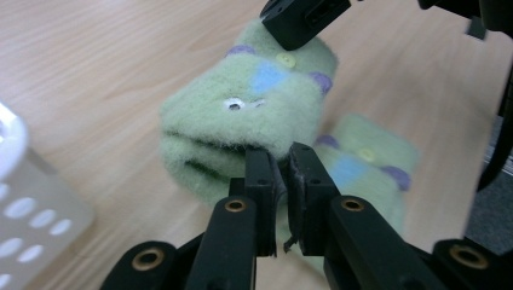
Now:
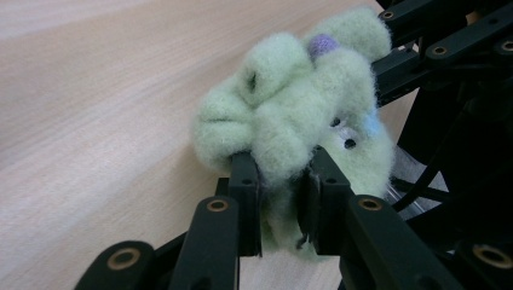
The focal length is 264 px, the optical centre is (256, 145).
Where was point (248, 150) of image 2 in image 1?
moved
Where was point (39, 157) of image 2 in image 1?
[187, 229]
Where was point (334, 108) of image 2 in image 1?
moved
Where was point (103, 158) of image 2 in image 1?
hidden
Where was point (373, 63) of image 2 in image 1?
moved
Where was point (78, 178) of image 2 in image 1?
hidden
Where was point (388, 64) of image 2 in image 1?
moved
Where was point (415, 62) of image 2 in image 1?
moved
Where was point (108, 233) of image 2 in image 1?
hidden
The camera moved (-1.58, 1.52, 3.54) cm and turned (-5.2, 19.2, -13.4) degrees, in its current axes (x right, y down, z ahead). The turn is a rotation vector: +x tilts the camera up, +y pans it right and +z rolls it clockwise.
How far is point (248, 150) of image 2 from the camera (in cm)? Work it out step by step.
Match in image 1: it moved, so can't triangulate
Depth: about 9.1 cm
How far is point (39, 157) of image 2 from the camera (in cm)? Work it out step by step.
Match in image 1: (187, 229)
Lens distortion: small
Without the rotation = (187, 229) rotated by (5.2, -19.2, 13.4) degrees = (64, 183)
Parallax in y = 183 - 157 = 26 px
Pixels from centre = 183 - 145 = 38 px
Depth = (focal length * move down - pixels from centre * move ahead) / parallax = (264 * 1.52 - 38 * 3.54) / 26 = (401.28 - 134.52) / 26 = 266.76 / 26 = 10.3 cm
